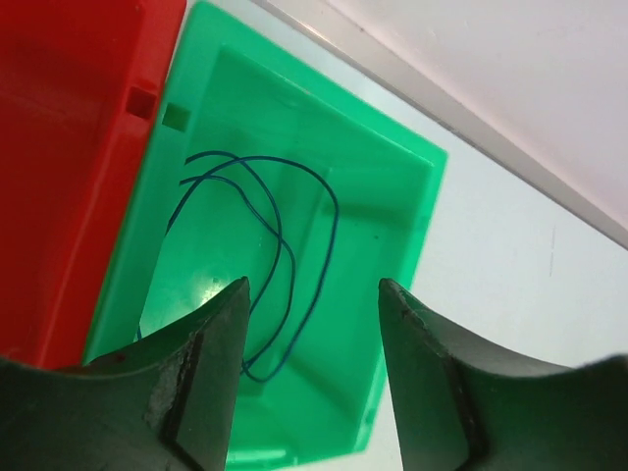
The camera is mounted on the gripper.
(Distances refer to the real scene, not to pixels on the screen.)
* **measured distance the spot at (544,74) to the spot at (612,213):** 0.334 metres
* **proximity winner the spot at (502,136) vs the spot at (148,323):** The spot at (148,323)
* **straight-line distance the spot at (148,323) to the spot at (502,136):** 0.319 metres
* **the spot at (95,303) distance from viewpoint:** 0.110 metres
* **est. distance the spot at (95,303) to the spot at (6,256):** 0.069 metres
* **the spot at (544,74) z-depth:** 0.238 metres
